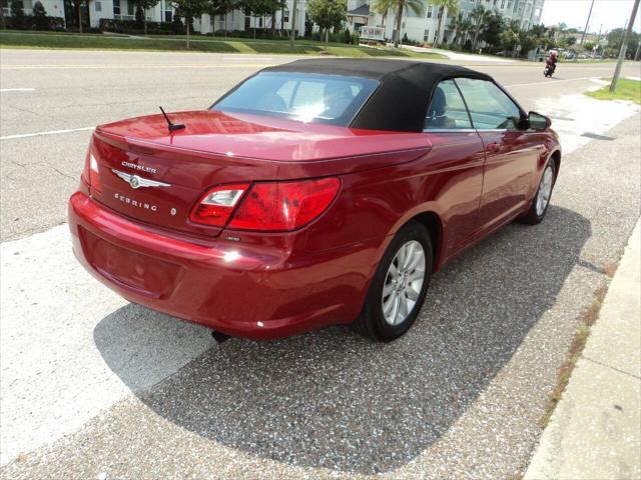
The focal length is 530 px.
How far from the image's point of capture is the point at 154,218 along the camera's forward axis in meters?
2.50

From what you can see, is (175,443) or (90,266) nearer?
(175,443)

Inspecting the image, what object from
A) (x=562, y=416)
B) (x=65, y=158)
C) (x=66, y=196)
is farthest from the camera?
(x=65, y=158)

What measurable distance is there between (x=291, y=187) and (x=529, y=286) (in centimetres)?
262

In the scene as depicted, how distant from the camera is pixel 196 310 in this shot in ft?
7.84

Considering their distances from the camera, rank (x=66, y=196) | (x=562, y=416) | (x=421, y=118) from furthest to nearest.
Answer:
(x=66, y=196) > (x=421, y=118) > (x=562, y=416)

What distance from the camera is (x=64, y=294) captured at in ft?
11.4

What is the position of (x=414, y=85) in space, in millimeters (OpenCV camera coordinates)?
(582, -962, 3277)

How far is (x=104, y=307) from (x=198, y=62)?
19.5 meters

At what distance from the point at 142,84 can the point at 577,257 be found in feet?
37.9

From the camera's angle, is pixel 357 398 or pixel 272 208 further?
pixel 357 398

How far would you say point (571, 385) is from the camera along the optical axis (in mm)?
2943

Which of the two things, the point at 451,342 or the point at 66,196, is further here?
the point at 66,196

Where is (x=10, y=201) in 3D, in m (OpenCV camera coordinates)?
(-2.92, -0.36, 4.98)

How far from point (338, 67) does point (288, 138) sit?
128cm

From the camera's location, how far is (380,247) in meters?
2.68

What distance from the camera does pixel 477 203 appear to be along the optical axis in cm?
375

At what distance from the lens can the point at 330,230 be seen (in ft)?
7.82

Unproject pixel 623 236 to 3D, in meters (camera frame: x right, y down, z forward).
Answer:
(3.15, -0.04, 5.49)

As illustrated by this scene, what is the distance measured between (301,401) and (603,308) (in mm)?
2500

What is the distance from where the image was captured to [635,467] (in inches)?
95.8

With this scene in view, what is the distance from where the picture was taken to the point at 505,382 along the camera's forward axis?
2938 mm

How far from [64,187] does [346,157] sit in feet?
13.2
